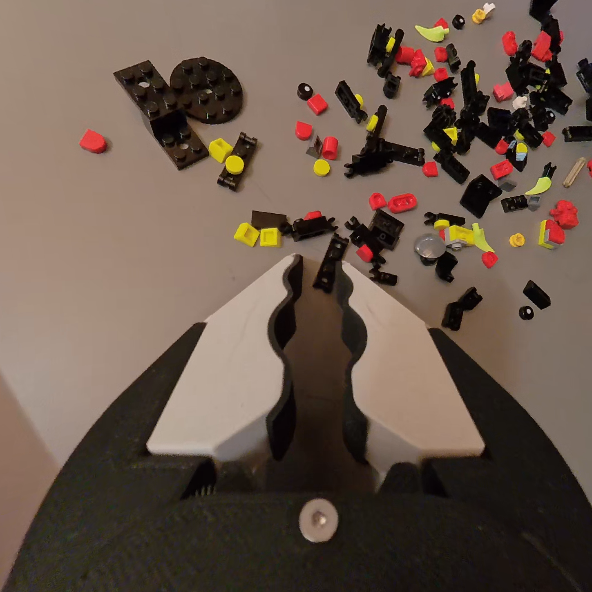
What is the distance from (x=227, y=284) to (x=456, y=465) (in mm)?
112

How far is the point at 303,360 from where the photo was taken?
0.484 ft

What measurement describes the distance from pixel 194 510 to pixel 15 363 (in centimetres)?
11.1

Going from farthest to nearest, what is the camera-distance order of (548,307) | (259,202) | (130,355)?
(548,307) > (259,202) > (130,355)

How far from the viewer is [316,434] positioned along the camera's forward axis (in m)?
0.143

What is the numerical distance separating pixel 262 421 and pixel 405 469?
0.030 meters

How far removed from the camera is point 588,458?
0.167 m

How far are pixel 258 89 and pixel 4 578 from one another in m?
0.215

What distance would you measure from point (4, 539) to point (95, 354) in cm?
6.3

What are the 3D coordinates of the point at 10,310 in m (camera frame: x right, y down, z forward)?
(-0.102, 0.005, 0.129)

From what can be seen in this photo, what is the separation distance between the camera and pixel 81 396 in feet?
0.421

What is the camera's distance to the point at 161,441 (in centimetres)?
6.8

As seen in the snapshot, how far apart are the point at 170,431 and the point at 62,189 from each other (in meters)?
0.119

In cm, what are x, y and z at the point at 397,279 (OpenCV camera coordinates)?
(5.3, -0.9, 16.4)

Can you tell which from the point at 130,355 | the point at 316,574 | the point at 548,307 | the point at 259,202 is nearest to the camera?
the point at 316,574

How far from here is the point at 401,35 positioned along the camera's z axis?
0.594ft

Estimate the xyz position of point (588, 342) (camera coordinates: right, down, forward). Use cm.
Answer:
(17.6, 2.8, 18.1)

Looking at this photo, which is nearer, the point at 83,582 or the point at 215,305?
the point at 83,582

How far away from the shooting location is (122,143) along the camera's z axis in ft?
0.487

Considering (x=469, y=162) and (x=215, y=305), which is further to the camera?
(x=469, y=162)

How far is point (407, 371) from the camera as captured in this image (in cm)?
7.9

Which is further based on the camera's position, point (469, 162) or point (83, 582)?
point (469, 162)

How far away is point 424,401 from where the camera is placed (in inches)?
2.80
